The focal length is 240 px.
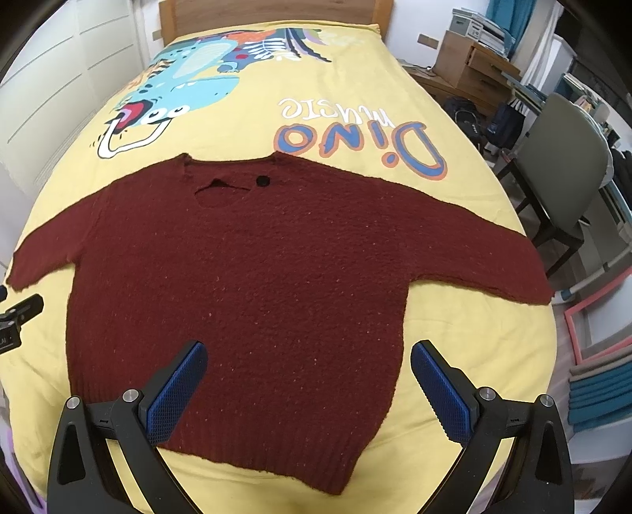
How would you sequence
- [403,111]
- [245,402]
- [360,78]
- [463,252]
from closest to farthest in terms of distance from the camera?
[245,402], [463,252], [403,111], [360,78]

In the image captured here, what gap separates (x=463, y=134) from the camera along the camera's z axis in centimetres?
54.9

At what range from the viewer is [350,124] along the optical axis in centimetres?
45.2

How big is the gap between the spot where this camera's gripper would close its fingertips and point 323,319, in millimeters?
125

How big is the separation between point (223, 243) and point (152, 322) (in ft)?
0.43

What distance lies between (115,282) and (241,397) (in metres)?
0.22

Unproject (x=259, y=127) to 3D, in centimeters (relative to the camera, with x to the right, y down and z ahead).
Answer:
(-10.8, -28.5, 42.6)

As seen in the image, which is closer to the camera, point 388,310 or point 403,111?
point 388,310

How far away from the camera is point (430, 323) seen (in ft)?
0.91

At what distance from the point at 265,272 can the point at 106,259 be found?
0.24m

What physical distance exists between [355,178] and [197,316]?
28.7 centimetres

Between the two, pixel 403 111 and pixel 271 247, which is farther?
pixel 403 111

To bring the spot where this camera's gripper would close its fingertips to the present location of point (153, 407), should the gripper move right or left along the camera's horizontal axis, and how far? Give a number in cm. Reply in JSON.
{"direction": "left", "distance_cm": 5.3}

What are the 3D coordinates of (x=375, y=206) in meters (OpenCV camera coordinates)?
(0.087, -0.086, 0.322)

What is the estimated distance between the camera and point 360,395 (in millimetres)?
218

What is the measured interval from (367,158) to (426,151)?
16.5cm

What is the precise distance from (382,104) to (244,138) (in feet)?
1.34

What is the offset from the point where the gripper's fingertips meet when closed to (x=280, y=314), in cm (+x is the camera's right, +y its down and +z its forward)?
(-3.5, 1.1, 12.1)

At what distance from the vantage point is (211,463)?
0.19 metres

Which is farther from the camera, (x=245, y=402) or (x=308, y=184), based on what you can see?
(x=308, y=184)

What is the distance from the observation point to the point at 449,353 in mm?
259

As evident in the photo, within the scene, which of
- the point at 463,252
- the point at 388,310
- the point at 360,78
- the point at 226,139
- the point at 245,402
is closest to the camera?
the point at 245,402

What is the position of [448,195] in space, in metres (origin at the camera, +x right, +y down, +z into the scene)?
(0.247, -0.132, 0.379)

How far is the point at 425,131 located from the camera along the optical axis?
495mm

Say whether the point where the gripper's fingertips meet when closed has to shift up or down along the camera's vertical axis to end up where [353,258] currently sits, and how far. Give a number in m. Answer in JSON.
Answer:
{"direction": "up", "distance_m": 0.049}

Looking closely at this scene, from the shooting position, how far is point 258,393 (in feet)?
0.69

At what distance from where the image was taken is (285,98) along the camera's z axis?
0.50 metres
